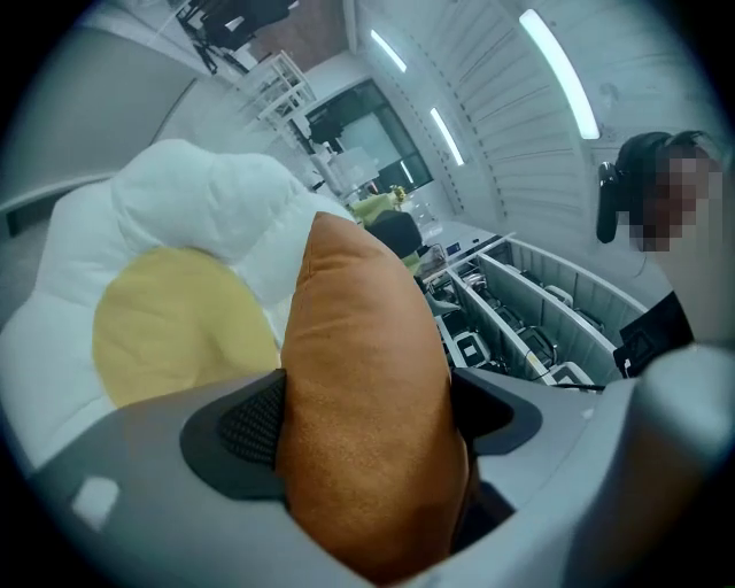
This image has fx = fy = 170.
From the lens, the surface at (521,222) is about 2.40 m away.
The surface at (505,179) lies at a distance from the surface at (271,250) of about 3.65 m.
The real-world distance between the surface at (436,255) and the surface at (488,273) is approximately 3.58 m.
Looking through the camera, the surface at (505,179) is about 2.22 m away.
